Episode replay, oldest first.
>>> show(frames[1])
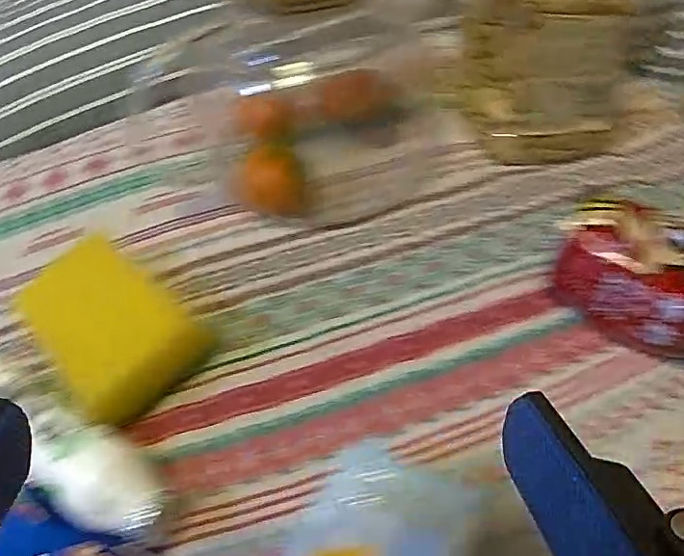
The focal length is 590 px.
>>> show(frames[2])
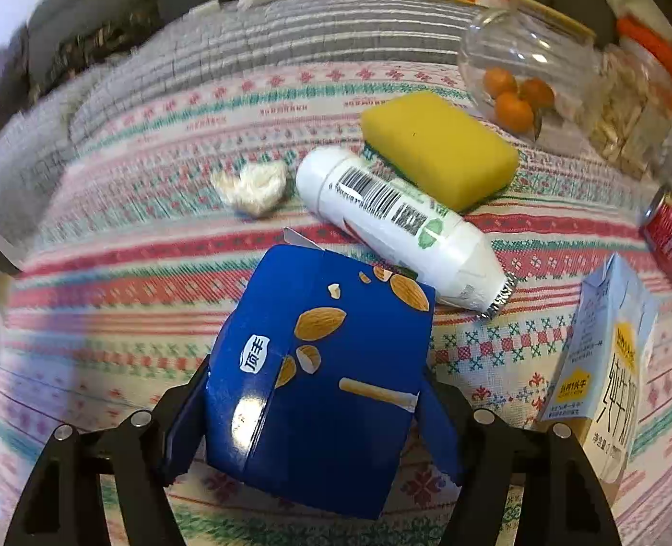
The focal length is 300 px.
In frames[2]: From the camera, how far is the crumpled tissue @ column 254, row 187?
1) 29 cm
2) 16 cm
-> 2) 16 cm
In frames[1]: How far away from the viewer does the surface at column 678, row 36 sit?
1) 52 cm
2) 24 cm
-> 1) 52 cm
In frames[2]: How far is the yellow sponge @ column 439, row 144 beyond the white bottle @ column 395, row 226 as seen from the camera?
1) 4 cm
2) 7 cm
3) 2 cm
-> 3) 2 cm
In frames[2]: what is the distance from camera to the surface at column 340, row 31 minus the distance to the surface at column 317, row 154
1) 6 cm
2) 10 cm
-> 2) 10 cm
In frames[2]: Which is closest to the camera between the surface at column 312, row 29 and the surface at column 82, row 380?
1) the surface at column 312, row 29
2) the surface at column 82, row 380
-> 2) the surface at column 82, row 380
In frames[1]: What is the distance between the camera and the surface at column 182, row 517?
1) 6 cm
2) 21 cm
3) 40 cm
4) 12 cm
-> 2) 21 cm
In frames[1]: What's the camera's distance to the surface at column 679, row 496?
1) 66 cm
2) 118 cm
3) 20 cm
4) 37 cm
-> 3) 20 cm
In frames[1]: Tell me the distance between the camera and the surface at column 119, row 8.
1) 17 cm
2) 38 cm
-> 2) 38 cm
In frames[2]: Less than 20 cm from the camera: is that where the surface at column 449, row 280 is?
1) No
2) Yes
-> 2) Yes
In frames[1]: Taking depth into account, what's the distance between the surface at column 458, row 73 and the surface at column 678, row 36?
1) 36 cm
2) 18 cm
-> 1) 36 cm
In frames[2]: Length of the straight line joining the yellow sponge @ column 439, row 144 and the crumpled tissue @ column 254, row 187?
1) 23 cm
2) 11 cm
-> 2) 11 cm
